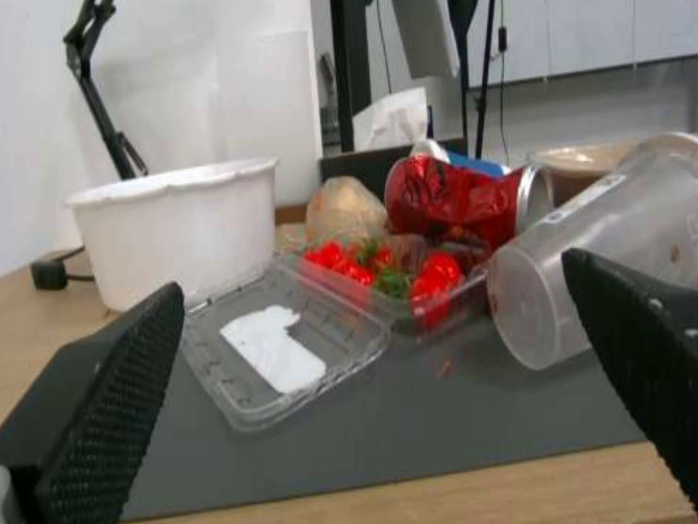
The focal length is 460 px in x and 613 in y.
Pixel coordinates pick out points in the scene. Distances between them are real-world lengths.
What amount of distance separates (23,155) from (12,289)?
0.26 metres

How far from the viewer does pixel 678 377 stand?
0.277 ft

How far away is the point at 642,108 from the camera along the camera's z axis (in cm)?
296.6

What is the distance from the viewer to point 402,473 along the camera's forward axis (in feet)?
0.70

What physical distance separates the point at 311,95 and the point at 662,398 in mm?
700

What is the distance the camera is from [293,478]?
0.714 ft

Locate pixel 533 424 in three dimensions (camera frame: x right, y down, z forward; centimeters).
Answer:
(9.1, 6.0, 23.1)

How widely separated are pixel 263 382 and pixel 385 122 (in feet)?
1.71

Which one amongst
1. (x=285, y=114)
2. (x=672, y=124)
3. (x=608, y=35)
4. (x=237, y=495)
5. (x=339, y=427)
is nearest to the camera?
(x=237, y=495)

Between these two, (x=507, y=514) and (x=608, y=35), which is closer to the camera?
(x=507, y=514)

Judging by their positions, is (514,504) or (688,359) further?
(514,504)

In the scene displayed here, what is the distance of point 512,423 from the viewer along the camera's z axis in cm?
23.5

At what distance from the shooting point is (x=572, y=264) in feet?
0.40

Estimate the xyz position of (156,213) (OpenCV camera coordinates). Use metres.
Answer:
(-0.172, -0.032, 0.407)

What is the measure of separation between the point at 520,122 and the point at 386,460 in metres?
3.04

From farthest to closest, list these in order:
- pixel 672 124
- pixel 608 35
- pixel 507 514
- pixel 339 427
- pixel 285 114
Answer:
pixel 672 124
pixel 608 35
pixel 285 114
pixel 339 427
pixel 507 514

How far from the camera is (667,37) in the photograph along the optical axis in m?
2.55

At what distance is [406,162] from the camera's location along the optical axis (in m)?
0.42

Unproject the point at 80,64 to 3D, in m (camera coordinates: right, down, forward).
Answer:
(-0.403, -0.223, 0.670)

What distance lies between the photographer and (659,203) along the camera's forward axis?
0.27 meters

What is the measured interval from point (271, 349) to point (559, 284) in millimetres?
190

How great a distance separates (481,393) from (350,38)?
757mm
